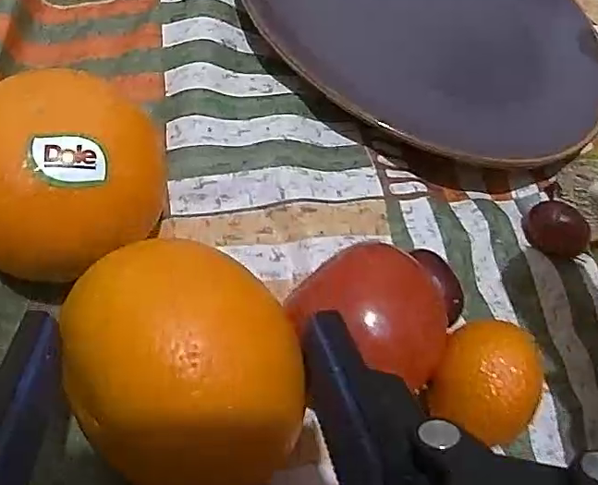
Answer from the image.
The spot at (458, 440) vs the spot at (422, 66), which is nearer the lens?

The spot at (458, 440)

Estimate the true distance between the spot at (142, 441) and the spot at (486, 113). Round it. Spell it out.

Eight inches

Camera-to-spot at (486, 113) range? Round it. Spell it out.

Nine inches

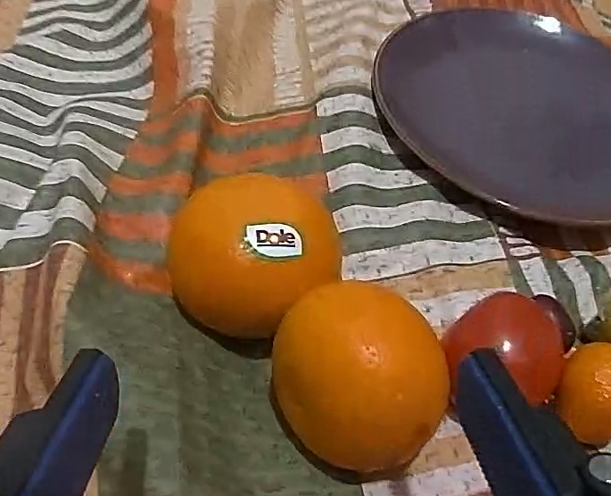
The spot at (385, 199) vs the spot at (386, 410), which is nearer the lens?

The spot at (386, 410)

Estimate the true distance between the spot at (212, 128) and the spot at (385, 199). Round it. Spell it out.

Four inches

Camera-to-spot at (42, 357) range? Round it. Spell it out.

Seven inches

